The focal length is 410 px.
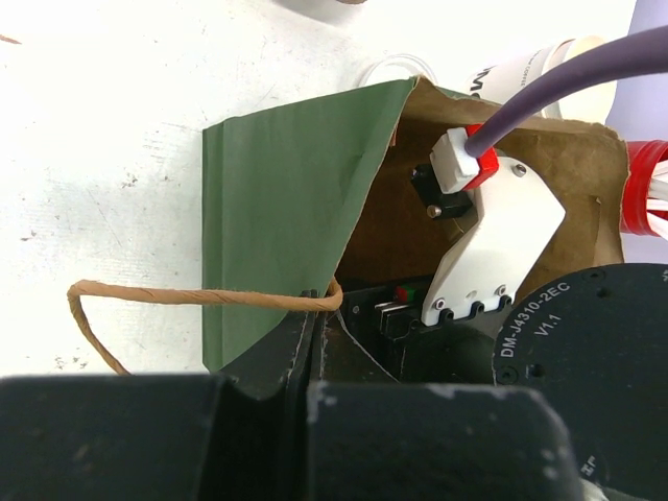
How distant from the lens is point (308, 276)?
0.533 ft

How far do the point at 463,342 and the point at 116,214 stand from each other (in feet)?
0.897

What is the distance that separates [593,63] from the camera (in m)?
0.086

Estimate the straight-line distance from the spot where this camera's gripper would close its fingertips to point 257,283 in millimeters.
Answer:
68

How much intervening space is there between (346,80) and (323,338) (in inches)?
13.62

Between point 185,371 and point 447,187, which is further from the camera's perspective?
point 185,371

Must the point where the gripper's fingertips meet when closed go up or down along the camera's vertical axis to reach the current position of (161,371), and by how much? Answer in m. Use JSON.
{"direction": "down", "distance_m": 0.085}

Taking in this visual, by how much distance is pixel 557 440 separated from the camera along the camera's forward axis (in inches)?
1.20

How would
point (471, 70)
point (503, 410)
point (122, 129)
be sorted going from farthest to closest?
point (471, 70), point (122, 129), point (503, 410)

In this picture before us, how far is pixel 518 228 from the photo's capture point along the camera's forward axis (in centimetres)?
17.1

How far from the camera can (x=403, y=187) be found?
0.963 ft

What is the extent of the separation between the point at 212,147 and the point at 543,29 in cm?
45.1

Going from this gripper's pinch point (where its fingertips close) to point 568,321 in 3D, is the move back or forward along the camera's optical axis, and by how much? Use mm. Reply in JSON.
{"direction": "back", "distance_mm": 40}

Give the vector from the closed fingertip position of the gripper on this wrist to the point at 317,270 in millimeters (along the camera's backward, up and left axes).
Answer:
(-7, 11, 0)

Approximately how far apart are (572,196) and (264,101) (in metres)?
0.259

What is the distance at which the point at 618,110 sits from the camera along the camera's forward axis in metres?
0.625

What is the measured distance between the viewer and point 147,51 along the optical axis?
12.03 inches

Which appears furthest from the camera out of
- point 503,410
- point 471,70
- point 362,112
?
point 471,70

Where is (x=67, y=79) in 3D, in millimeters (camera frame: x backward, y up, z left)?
(-285, 123, 186)

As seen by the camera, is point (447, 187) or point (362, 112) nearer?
point (362, 112)

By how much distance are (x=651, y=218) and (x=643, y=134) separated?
251mm

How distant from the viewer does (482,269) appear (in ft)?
0.589

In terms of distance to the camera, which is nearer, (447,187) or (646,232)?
(447,187)

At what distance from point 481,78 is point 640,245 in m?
0.374

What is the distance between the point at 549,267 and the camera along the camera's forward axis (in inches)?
8.13

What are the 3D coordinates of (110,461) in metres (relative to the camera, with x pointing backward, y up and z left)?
(-0.029, -0.015, 0.016)

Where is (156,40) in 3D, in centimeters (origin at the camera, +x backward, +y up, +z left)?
(-30.7, 16.2, 13.3)
